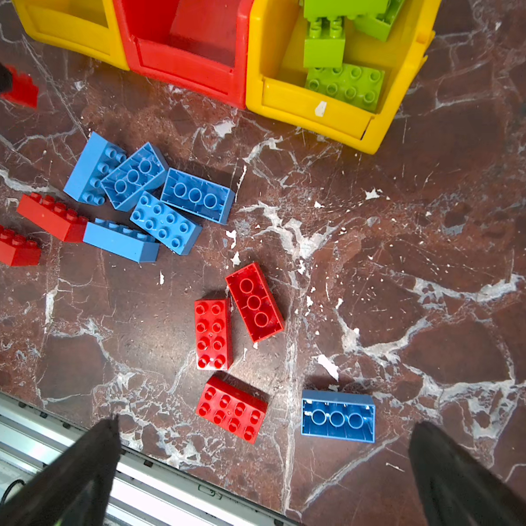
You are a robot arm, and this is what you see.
> If the arm is centered on the blue brick at (337, 413) and needs to be centered on the red lego at (229, 406), does it move right or left in the camera view?
A) right
B) left
B
> Looking through the back of a transparency of this image, is the blue brick at (337, 413) on the right or left of the red lego at (229, 406)?
A) right
B) left
B
